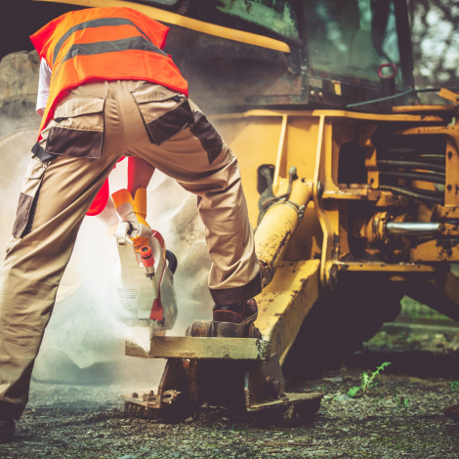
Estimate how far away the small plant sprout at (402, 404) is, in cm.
594.5
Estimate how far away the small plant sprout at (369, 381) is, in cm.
640.6
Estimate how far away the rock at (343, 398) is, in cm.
627.9
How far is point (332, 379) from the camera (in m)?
7.36
